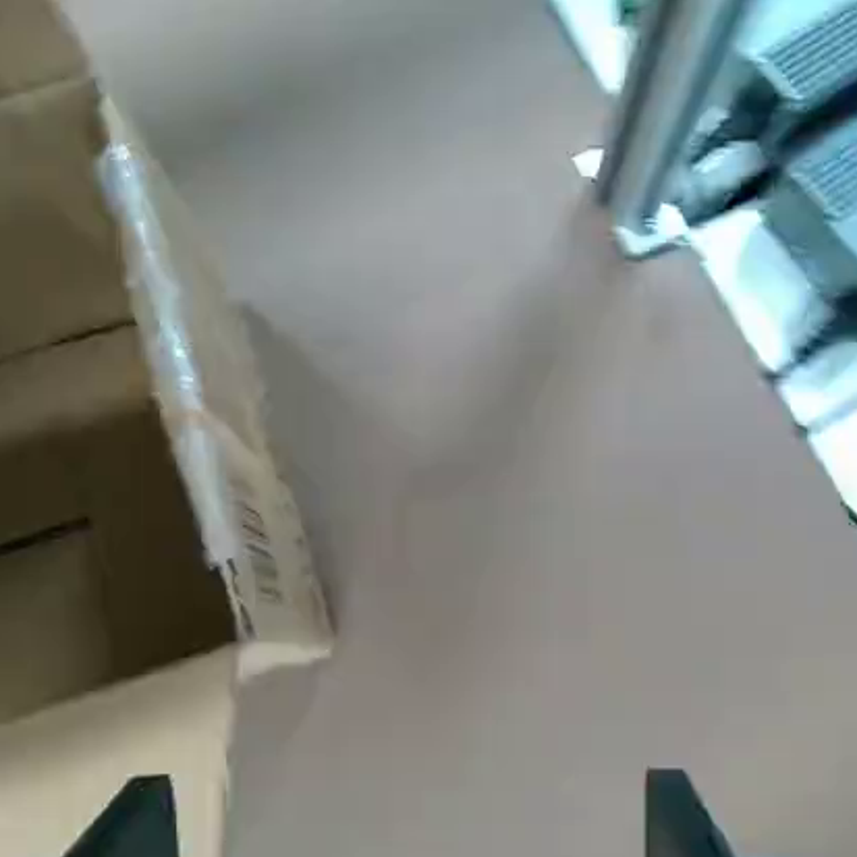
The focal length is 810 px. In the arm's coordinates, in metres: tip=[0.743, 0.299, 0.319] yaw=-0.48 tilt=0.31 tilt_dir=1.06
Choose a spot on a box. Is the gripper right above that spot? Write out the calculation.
Box: pixel (50, 553)
Where the gripper would land: (443, 698)
Error right in the image ≈ -0.224 m
Error up in the image ≈ 0.081 m
Image right, in the arm's axes = (cos(yaw), sin(yaw)) = (cos(-0.48), sin(-0.48)) = (0.887, -0.462)
Image up, in the arm's axes = (-sin(yaw), cos(yaw)) = (0.462, 0.887)
Move = error right × image right + error up × image up = -0.224 × (0.887, -0.462) + 0.081 × (0.462, 0.887) = (-0.161, 0.175) m
Target = tip + move = (0.743, 0.299) + (-0.161, 0.175) = (0.582, 0.474) m
Length of the move = √((-0.161)² + 0.175²) = 0.238 m
Lined up (within 0.02 m)? 0.238 ≥ 0.02, so no
